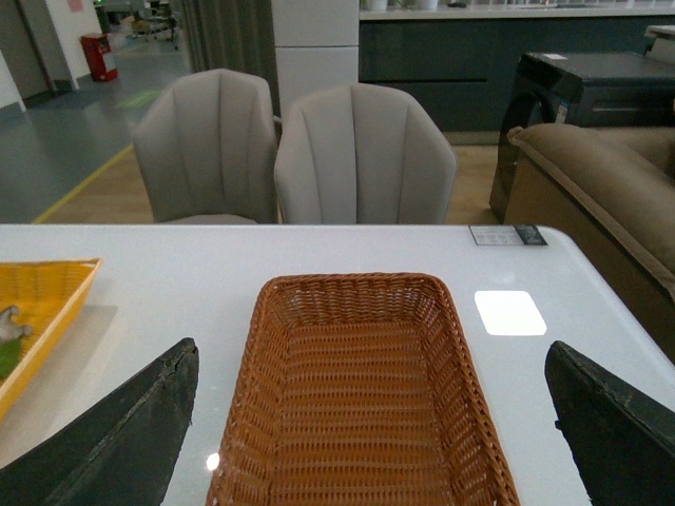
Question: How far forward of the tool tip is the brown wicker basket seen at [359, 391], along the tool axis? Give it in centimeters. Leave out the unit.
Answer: 26.4

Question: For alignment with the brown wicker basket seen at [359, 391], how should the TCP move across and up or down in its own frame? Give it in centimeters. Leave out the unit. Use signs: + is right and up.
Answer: [1.6, -30.5]

